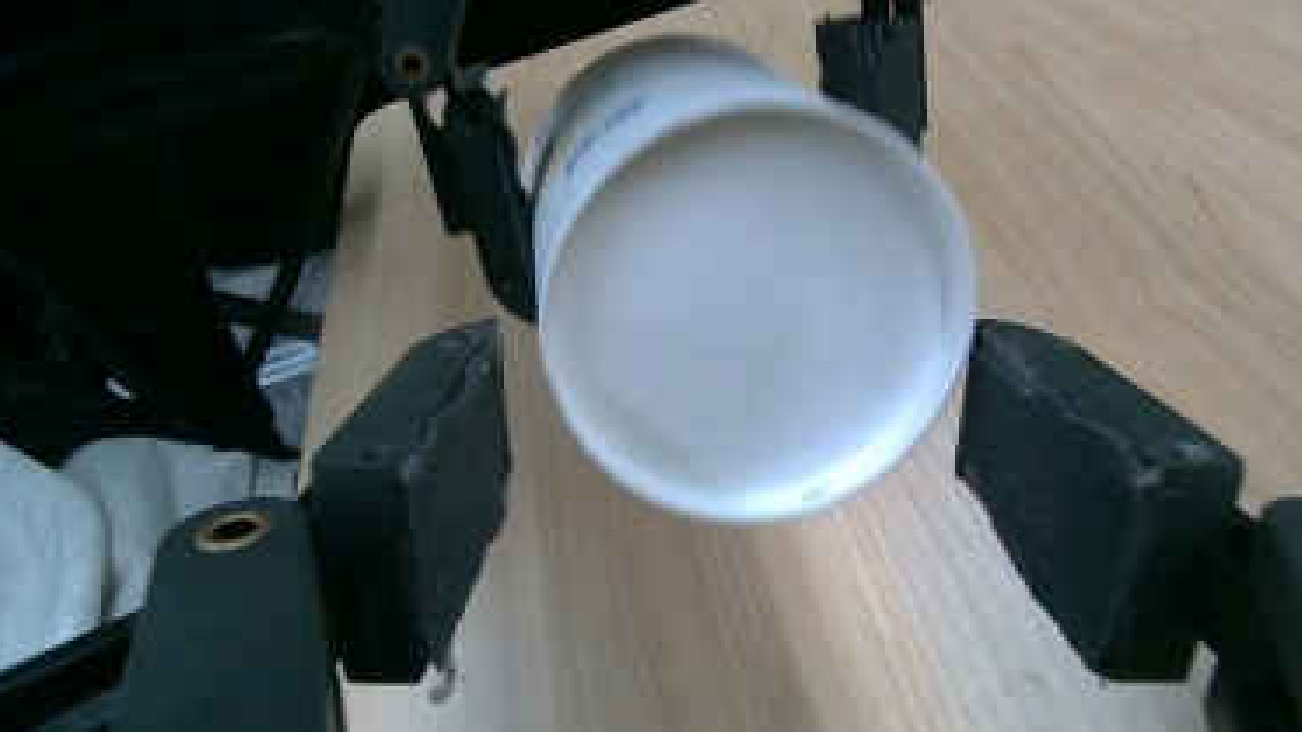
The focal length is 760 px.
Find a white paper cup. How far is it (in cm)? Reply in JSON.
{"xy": [754, 253], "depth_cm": 9.3}
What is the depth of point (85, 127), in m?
0.301
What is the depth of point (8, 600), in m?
0.238
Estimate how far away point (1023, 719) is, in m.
0.176
